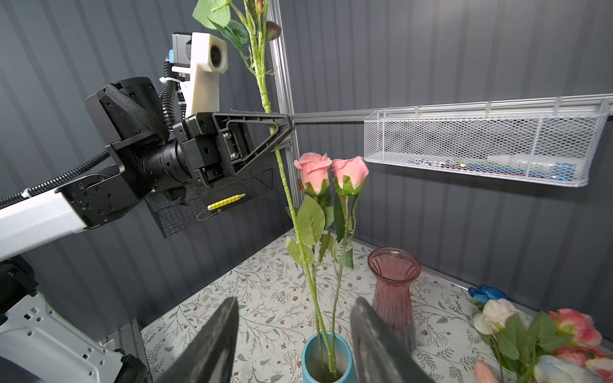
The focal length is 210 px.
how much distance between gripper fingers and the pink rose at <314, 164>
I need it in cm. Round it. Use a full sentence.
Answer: The distance separating the pink rose at <314, 164> from the fingertips is 23 cm.
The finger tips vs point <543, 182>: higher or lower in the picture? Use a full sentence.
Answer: In the picture, the finger tips appear lower than point <543, 182>.
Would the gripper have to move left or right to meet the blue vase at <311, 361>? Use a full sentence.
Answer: To center on the blue vase at <311, 361>, the arm must translate right.
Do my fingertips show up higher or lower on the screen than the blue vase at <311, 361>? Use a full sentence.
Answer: The fingertips are higher in the picture.
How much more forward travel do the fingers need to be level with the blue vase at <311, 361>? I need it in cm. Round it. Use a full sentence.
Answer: Only counting the approach direction, the blue vase at <311, 361> is forward of the fingertip plane by 11 cm.
